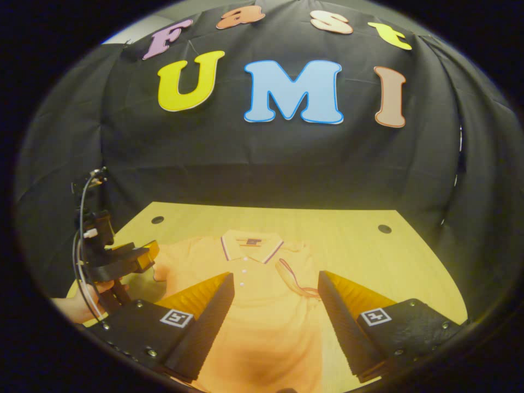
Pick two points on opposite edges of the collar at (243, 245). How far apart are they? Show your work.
Actual size ≈ 15.4 cm
Opposite edges: (221, 244), (278, 248)
Apparent size = √((278 − 221)² + (248 − 244)²) = 57 px
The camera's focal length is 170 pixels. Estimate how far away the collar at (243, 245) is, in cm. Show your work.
Distance from the camera = focal length × actual size / apparent size = 170 × 15.4 / 57 = 45.9 cm
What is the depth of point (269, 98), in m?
0.507
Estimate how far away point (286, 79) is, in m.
0.466
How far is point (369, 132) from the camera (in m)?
0.527
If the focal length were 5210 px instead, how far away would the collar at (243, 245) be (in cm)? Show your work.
Distance from the camera = focal length × actual size / apparent size = 5210 × 15.4 / 57 = 1407.6 cm
